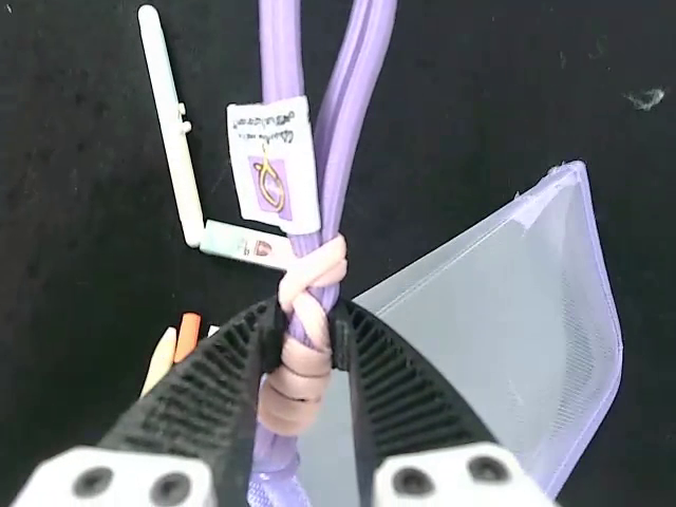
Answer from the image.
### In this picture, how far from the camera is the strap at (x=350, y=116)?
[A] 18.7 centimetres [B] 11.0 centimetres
B

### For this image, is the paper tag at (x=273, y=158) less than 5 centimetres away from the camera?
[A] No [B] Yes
A

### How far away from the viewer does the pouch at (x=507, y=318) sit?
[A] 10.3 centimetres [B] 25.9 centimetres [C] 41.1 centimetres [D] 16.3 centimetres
B

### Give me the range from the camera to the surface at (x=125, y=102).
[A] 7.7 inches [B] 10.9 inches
B

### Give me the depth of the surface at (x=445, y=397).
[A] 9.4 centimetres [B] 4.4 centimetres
A

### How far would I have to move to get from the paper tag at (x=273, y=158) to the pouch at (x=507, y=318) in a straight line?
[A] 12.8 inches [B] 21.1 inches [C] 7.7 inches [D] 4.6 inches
C

